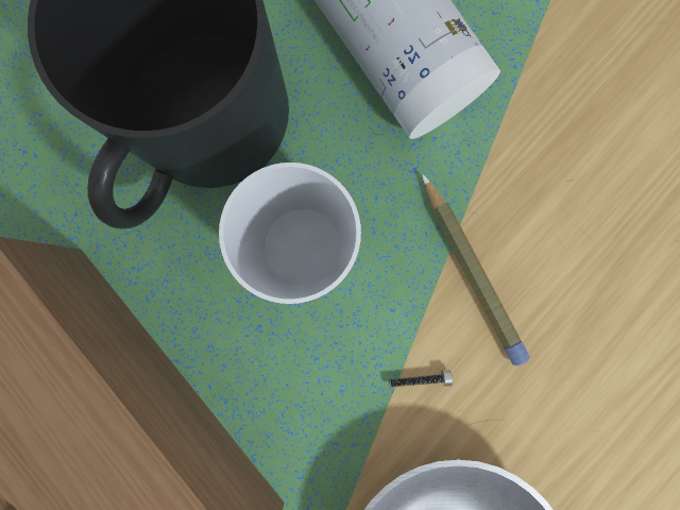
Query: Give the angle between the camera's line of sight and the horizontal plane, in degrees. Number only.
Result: 86
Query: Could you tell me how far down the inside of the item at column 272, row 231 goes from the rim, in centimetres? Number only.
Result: 7.5
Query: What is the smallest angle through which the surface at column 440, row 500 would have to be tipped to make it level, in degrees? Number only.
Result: 0
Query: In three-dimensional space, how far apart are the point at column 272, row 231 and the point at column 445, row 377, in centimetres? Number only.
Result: 12.8
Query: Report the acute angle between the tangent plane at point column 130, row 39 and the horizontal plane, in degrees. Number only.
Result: 90
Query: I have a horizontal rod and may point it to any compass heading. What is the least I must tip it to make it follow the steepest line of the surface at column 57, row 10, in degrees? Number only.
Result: 90
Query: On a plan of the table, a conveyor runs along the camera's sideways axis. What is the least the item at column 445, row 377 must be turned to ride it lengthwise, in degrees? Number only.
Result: 5
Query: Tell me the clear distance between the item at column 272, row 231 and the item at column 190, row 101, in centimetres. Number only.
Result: 2.1
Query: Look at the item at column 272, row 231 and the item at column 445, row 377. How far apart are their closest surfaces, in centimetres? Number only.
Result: 6.4
